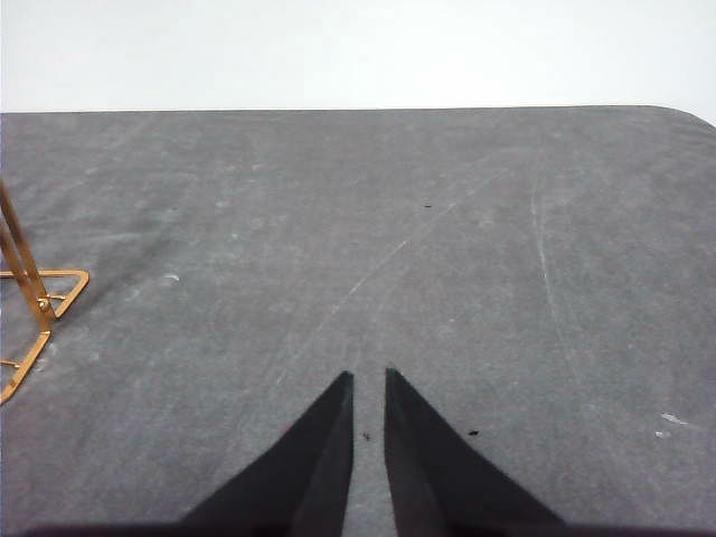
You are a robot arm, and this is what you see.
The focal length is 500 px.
Question: Need depth of the point at (126, 187) from the camera. (in inches)
Answer: Along the camera's viewing axis, the point at (126, 187) is 18.8 in out.

Question: Depth to the point at (207, 437), please. (in inches)
Answer: The point at (207, 437) lies at roughly 9.7 in from the camera.

Question: Find the depth of the point at (471, 106). (in inches)
Answer: The image puts the point at (471, 106) at a depth of 26.4 in.

Question: i need the depth for the point at (665, 322)
(in inches)
Answer: In this image, the depth of the point at (665, 322) is roughly 12.4 in.

Question: how far is the point at (471, 106) from the point at (665, 322) in real life
(in inches)
Answer: The vector from the point at (665, 322) to the point at (471, 106) has a length of 17.2 in.

Question: Tell me which of the point at (72, 397) and the point at (422, 197) is more distant from the lens.
Answer: Comparing the point at (422, 197) and the point at (72, 397), the more distant object is the point at (422, 197).

